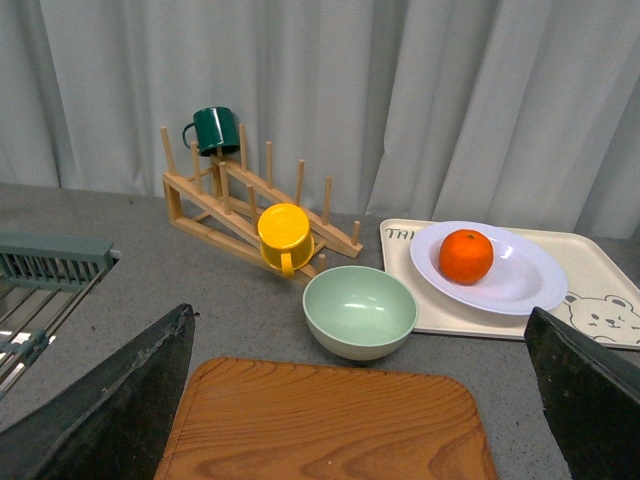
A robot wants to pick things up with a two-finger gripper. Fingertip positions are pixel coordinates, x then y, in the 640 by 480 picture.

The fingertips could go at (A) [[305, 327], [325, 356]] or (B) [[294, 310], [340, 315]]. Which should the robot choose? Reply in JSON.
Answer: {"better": "B", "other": "too_narrow"}

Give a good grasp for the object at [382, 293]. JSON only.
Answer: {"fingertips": [[282, 324], [346, 319]]}

